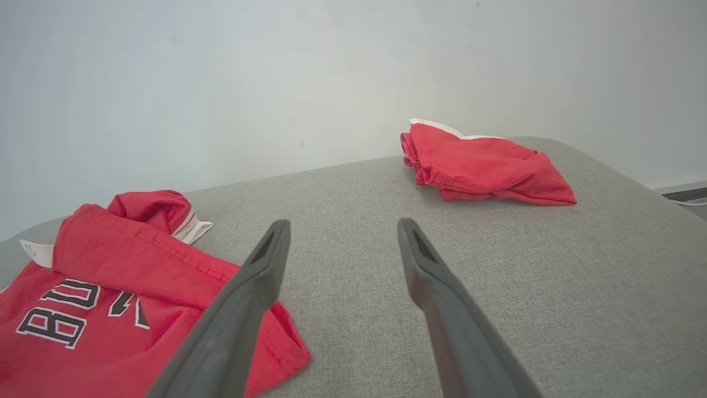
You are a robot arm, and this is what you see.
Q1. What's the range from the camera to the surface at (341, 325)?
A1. 8 inches

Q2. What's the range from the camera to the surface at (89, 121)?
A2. 21 inches

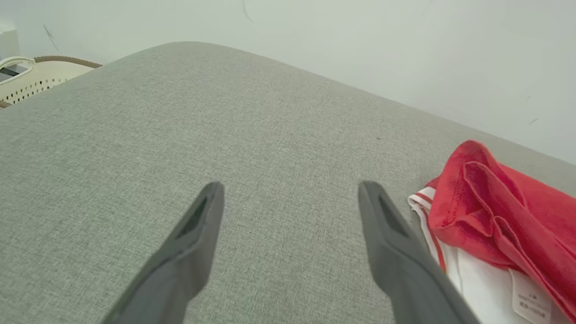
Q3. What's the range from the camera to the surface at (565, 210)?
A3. 8 inches

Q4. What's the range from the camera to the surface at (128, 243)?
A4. 7 inches

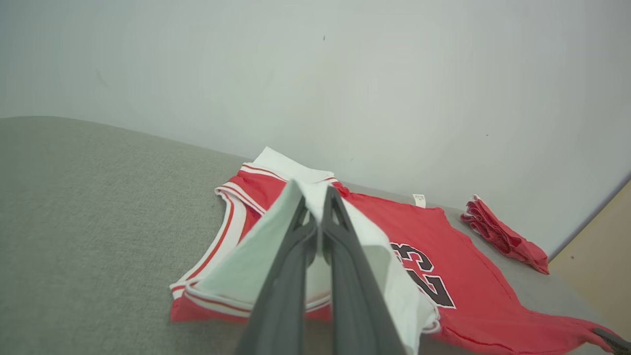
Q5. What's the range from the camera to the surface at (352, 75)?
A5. 21 inches

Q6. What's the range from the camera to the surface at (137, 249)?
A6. 7 inches

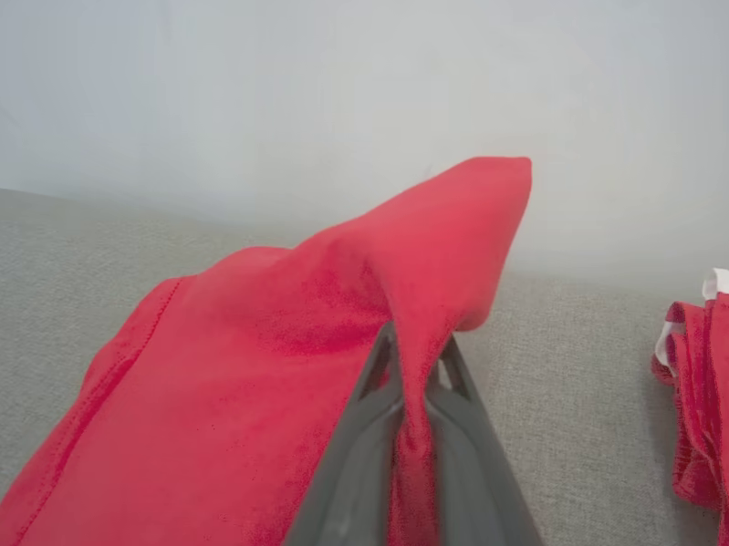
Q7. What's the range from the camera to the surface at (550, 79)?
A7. 14 inches

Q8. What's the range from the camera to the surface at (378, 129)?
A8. 17 inches

